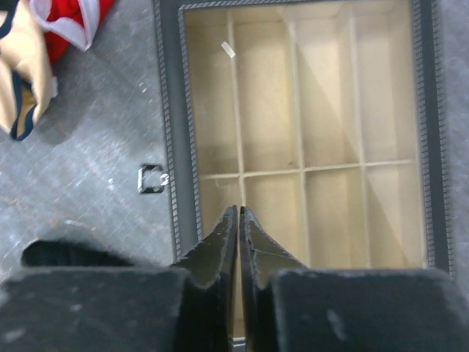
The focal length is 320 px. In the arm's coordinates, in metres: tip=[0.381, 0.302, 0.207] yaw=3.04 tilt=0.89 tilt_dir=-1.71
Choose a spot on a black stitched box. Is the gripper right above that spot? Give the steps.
Black stitched box: pixel (171, 110)
Where the gripper would land: (232, 193)
Error right in the picture: about -0.053 m
Error up in the picture: about 0.072 m
Picture right, in the arm's axes = (cos(yaw), sin(yaw)) = (cos(3.04), sin(3.04)) = (-0.995, 0.101)
Picture up, in the arm's axes = (-sin(yaw), cos(yaw)) = (-0.101, -0.995)
Move = error right * picture right + error up * picture up = -0.053 * (-0.995, 0.101) + 0.072 * (-0.101, -0.995) = (0.045, -0.077) m
New position = tip + move = (0.381, 0.302) + (0.045, -0.077) = (0.426, 0.225) m
Distance to move = sqrt(0.045^2 + (-0.077)^2) = 0.089 m
Lined up (within 0.02 m)? 0.089 >= 0.02, so no
